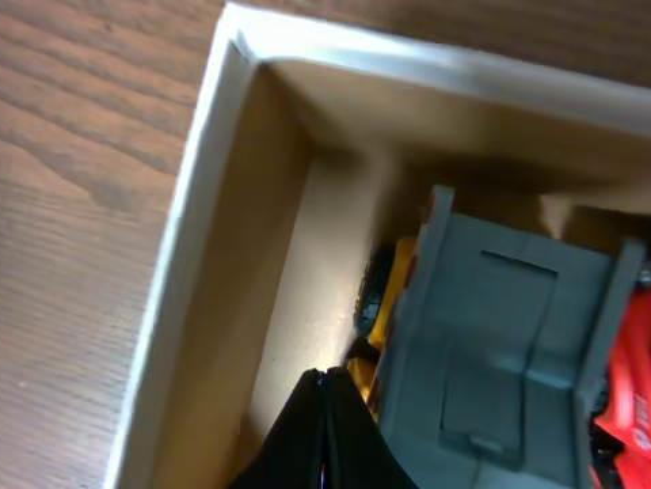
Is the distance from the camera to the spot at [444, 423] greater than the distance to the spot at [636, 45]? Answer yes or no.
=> no
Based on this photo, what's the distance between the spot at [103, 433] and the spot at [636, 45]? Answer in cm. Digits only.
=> 25.2
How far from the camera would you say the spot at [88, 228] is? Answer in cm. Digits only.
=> 17.7
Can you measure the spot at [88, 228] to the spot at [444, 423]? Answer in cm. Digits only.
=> 15.4
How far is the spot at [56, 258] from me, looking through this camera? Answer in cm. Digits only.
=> 17.9
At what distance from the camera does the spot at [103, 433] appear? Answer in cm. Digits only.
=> 18.1
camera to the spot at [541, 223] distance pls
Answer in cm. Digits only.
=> 16.0
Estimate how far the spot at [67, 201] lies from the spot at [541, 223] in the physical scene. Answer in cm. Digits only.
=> 18.5
